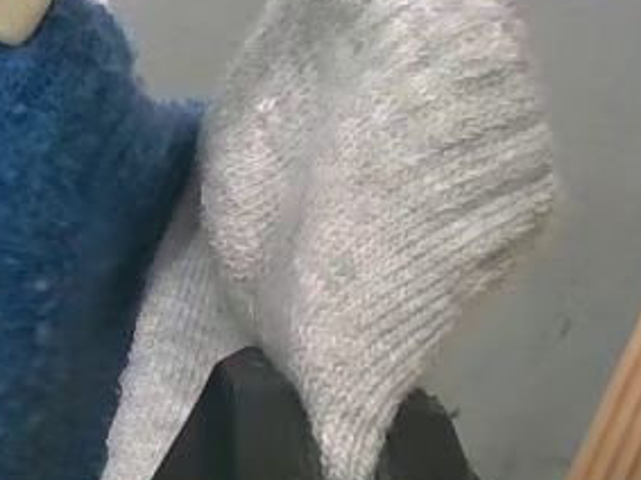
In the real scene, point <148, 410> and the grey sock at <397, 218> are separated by 37 millimeters, point to point.
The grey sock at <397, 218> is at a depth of 73 millimeters.
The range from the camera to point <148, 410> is 94 millimeters.
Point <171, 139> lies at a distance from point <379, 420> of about 44 millimeters.
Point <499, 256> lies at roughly 74 millimeters from the camera.
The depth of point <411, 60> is 75 millimeters.
